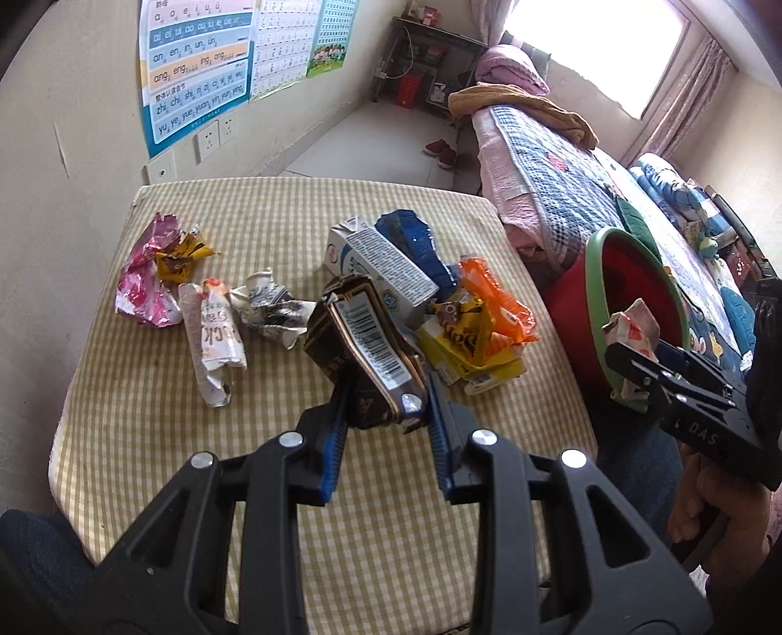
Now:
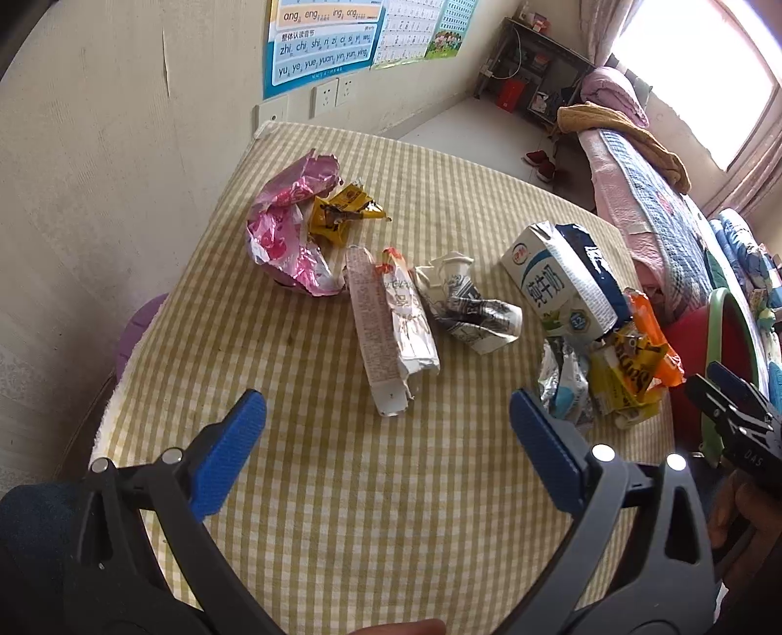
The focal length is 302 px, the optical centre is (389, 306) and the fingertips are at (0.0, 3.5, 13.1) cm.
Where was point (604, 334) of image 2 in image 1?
[418, 307]
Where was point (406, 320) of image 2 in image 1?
[212, 332]
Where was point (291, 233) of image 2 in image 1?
[149, 283]
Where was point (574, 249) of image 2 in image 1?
[386, 235]
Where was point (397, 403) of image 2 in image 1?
[217, 396]
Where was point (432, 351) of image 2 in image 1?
[234, 352]
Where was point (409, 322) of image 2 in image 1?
[215, 333]
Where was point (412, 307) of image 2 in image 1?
[218, 321]
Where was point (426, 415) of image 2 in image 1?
[254, 405]
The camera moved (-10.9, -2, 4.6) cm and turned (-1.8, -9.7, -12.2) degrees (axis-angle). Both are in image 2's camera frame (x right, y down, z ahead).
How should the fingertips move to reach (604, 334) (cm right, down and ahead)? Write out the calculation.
Match in image 1: (418, 307)
Lens distortion: too large to triangulate
Depth by eye ≈ 20.0 cm
Right of the camera ≈ 17.6 cm
Down from the camera ≈ 2.3 cm
Offset = (right, down, depth) - fingertips = (17.6, 2.3, 20.0) - (0.0, 3.5, 13.1) = (17.6, -1.2, 6.9) cm
Is that point where the fingertips would close? no
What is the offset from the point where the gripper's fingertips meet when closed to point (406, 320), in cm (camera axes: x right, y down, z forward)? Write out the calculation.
Match in image 1: (212, 332)
Lens distortion: too large to triangulate
Depth by eye ≈ 17.1 cm
Right of the camera = (x - centre x) · depth / focal length = (406 - 389) · 17.1 / 302 = 1.0 cm
Down from the camera = (y - centre y) · depth / focal length = (320 - 306) · 17.1 / 302 = 0.8 cm
Offset = (right, down, depth) - fingertips = (1.0, 0.8, 17.1) - (0.0, 3.5, 13.1) = (1.0, -2.7, 4.0) cm
Is that point where the fingertips would close? no
